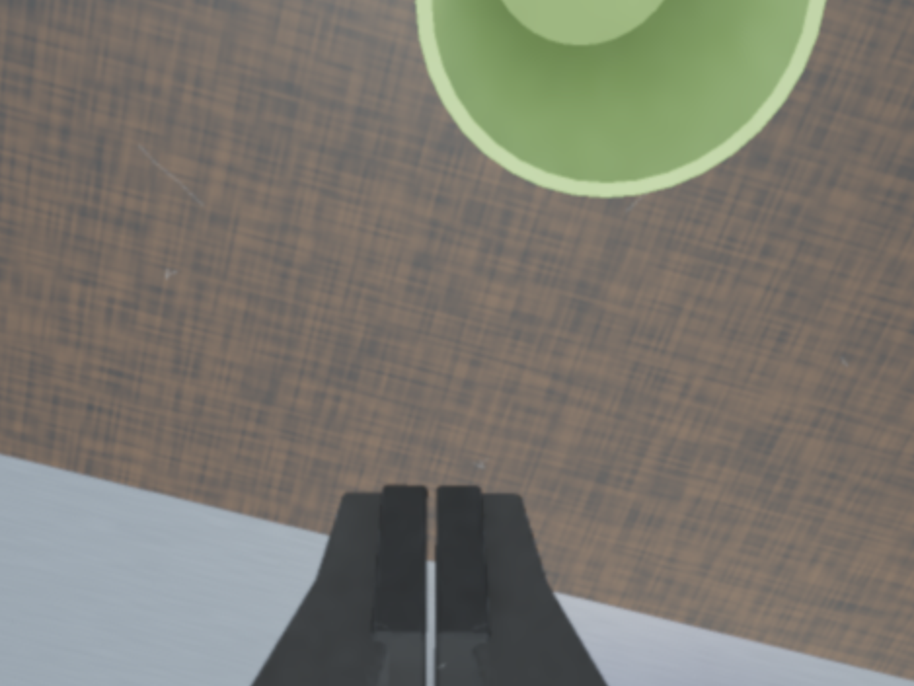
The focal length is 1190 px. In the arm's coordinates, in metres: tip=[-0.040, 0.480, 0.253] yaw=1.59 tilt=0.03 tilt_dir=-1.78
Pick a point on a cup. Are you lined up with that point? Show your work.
Cup: at (616, 63)
Where the gripper would land: (453, 143)
Offset right in the image: about 0.042 m
Offset up in the image: about 0.027 m
Image right, in the arm's axes = (cos(yaw), sin(yaw)) = (cos(1.59), sin(1.59)) = (-0.019, 1.000)
Image up, in the arm's axes = (-sin(yaw), cos(yaw)) = (-1.000, -0.019)
Move = offset right * image right + offset up * image up = 0.042 * (-0.019, 1.000) + 0.027 * (-1.000, -0.019) = (-0.028, 0.041) m
New position = tip + move = (-0.040, 0.480) + (-0.028, 0.041) = (-0.068, 0.521) m
Length of the move = sqrt((-0.028)^2 + 0.041^2) = 0.050 m
Lined up (within 0.02 m)? 0.050 >= 0.02, so no
